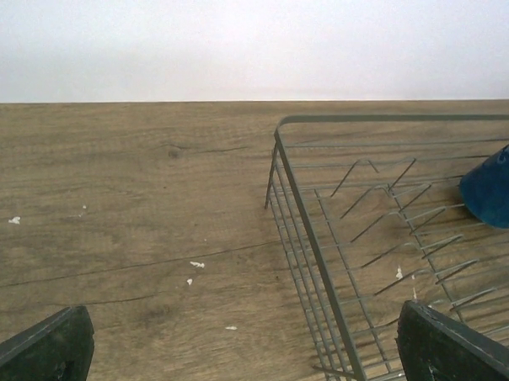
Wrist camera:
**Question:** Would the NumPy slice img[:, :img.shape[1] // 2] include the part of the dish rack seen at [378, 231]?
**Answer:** No

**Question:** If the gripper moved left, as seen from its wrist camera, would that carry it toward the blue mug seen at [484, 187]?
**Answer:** No

